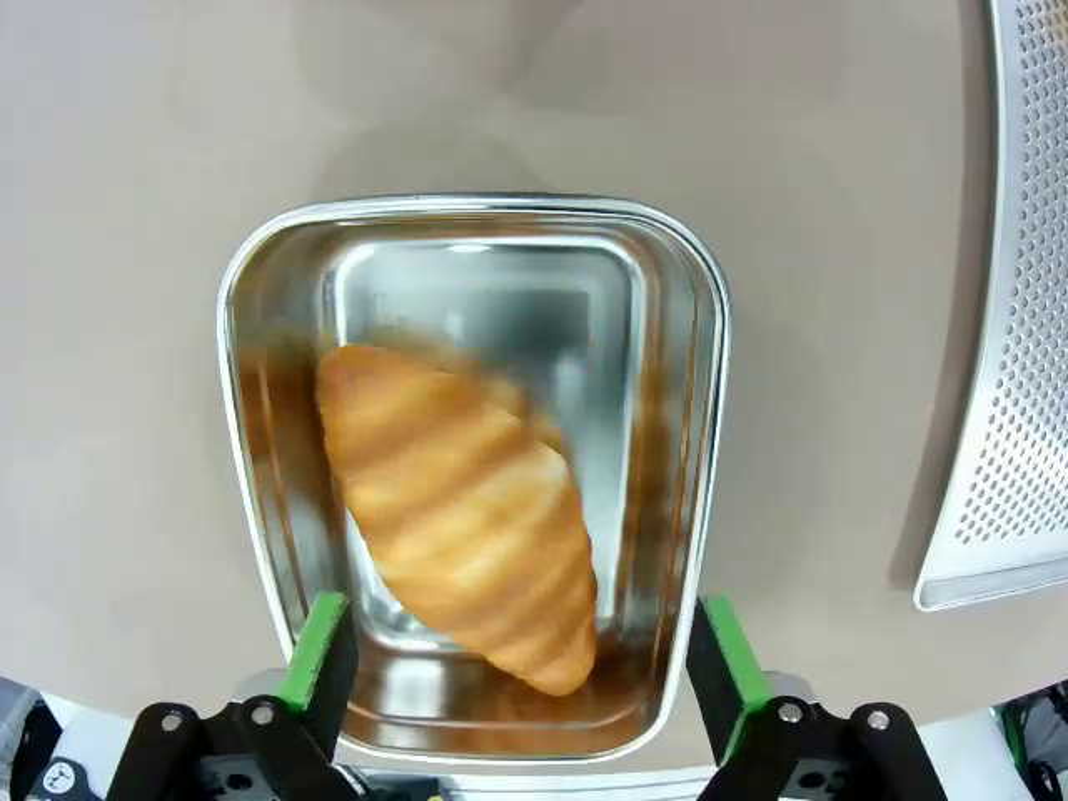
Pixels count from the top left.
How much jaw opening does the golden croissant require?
6.9 cm.
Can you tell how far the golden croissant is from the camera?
17.6 cm.
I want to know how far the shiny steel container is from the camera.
15.6 cm.
